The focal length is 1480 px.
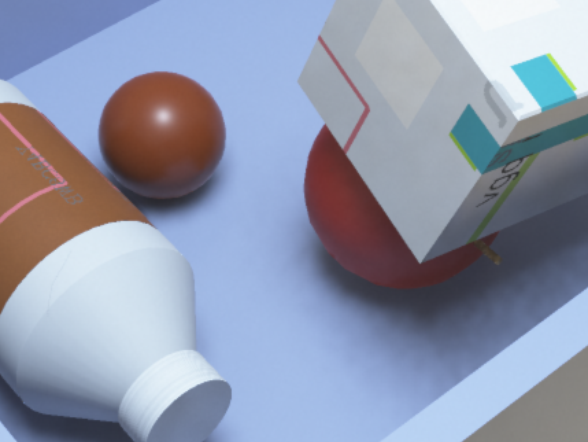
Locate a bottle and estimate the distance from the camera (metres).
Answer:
[44, 264], 0.416 metres

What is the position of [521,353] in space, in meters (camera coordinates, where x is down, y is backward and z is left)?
(0.034, -0.381, -0.059)

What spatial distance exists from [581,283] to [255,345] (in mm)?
110

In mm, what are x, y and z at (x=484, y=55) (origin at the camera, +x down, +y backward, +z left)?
(-41, -364, -47)

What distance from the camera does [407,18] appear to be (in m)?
0.380

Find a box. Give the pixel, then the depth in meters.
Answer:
(557,39), 0.375 meters

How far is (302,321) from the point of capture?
1.564ft

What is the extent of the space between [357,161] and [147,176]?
0.093 metres

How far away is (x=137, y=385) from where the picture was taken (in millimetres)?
410

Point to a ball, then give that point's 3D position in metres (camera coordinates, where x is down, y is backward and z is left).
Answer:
(162, 135), at (-0.028, -0.479, 0.042)

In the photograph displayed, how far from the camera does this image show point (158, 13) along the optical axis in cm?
57.1

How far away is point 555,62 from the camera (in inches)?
14.58

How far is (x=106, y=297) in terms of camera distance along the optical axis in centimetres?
41.2

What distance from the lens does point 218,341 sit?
472 millimetres

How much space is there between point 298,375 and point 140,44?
0.161 meters

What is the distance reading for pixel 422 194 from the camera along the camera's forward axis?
0.399 metres
